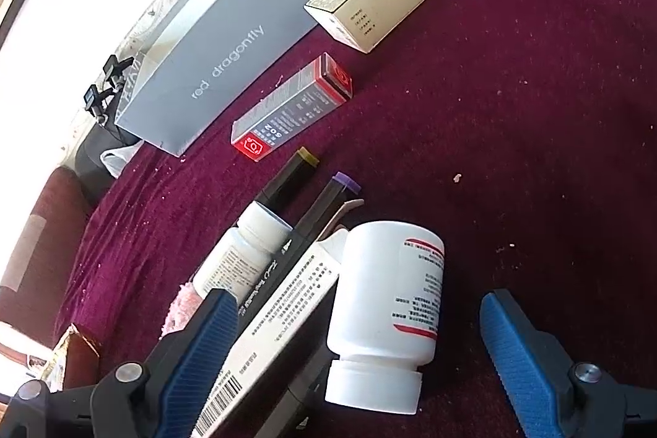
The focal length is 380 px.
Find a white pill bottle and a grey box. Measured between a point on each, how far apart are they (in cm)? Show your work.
White pill bottle: pixel (388, 299), depth ~ 11.5 cm
Grey box: pixel (237, 20), depth ~ 33.2 cm
Gap across the image ~ 23.9 cm
Depth gap = 33.2 - 11.5 = 21.7 cm
Straight-line distance = sqrt(gap across the image**2 + depth gap**2) = sqrt(23.9**2 + 21.7**2) = 32.3 cm
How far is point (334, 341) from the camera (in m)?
0.12
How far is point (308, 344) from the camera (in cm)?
15.1
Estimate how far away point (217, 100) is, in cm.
39.7
